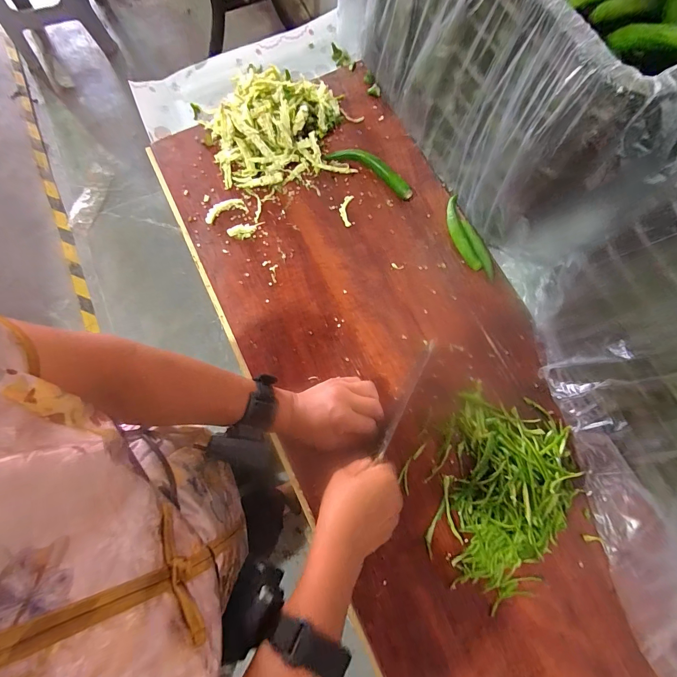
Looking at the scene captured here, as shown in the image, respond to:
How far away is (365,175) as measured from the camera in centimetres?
54.0

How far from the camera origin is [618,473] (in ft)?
1.382

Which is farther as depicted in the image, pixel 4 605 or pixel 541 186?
pixel 541 186

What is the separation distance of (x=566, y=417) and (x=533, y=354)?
0.089 m

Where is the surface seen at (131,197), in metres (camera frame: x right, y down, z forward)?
(-0.786, -0.534, 1.305)

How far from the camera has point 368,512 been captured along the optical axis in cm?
33.0

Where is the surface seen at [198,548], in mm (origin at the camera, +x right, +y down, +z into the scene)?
(-105, 157, 256)

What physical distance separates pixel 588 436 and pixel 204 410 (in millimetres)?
461

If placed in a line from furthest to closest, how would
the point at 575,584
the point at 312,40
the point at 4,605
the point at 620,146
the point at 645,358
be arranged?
the point at 312,40 > the point at 575,584 > the point at 645,358 > the point at 620,146 > the point at 4,605

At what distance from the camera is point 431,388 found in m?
0.473

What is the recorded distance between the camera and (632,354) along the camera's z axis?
35.7cm

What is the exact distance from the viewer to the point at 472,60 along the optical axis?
0.381m

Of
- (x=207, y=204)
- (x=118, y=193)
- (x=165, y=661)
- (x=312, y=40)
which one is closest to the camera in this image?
(x=165, y=661)

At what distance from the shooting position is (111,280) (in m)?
1.256

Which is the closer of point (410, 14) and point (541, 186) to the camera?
point (541, 186)

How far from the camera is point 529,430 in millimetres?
449

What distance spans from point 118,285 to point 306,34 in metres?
1.048

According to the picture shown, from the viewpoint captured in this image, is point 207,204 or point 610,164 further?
point 207,204

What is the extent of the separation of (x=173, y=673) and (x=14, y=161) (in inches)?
75.06

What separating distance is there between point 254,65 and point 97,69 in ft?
4.058

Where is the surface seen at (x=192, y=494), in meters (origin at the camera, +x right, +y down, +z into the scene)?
(-0.146, 0.156, 0.343)

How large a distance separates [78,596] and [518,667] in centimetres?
47.3

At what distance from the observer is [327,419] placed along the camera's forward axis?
0.405 m
